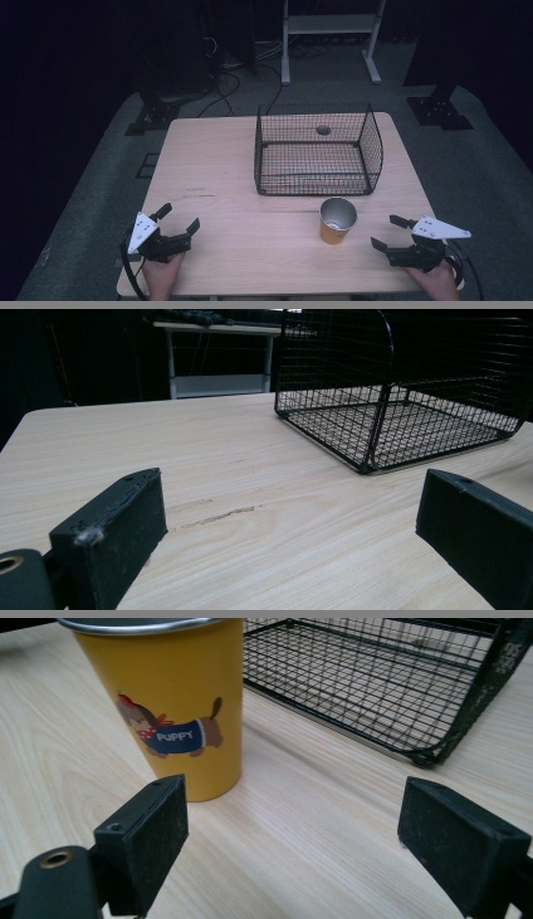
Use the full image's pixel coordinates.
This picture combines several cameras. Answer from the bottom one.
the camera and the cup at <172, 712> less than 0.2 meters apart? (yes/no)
Yes.

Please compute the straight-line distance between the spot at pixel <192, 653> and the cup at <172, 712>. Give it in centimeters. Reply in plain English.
The distance separating the spot at pixel <192, 653> and the cup at <172, 712> is roughly 3.0 centimeters.

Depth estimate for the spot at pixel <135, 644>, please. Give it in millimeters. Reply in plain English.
In this image, the depth of the spot at pixel <135, 644> is roughly 104 millimeters.

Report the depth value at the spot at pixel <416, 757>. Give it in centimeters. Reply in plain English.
The range from the camera to the spot at pixel <416, 757> is 20.4 centimeters.

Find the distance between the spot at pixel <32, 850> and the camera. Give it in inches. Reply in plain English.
The spot at pixel <32, 850> is at a depth of 6.3 inches.

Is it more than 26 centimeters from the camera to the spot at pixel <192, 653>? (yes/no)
No.

